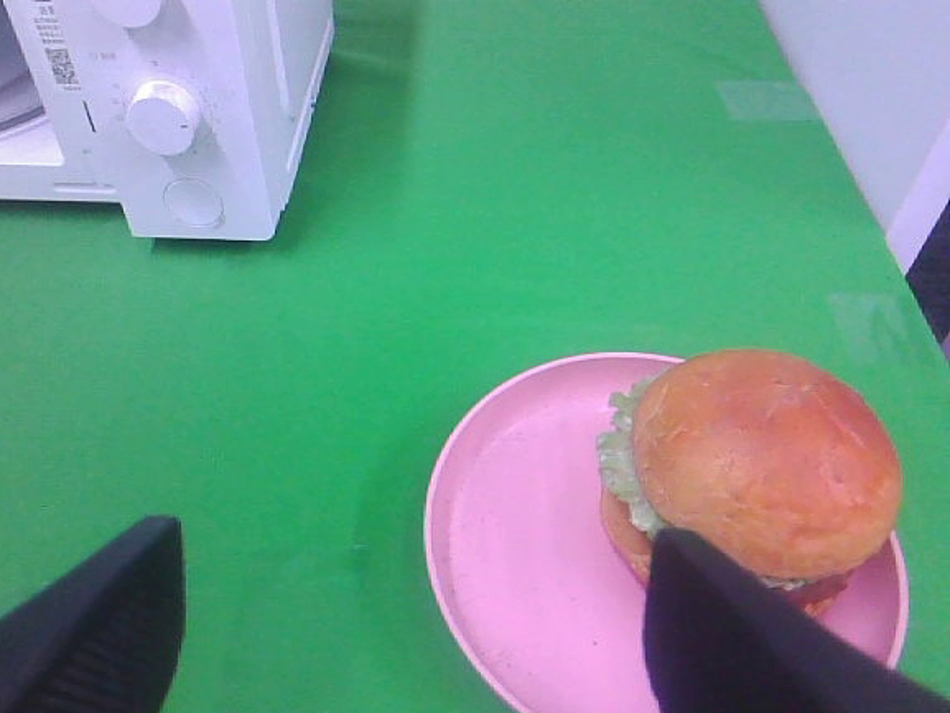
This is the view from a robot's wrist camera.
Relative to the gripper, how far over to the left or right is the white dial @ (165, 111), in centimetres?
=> Left 12.9 centimetres.
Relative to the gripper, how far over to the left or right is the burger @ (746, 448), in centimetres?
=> Right 12.1 centimetres.
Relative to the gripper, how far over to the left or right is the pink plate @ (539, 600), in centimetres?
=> Right 5.5 centimetres.
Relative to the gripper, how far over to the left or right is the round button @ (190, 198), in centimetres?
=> Left 13.2 centimetres.
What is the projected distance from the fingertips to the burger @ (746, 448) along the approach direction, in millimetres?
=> 168 millimetres.
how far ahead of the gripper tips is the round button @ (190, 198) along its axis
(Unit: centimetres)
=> 40.2 centimetres.
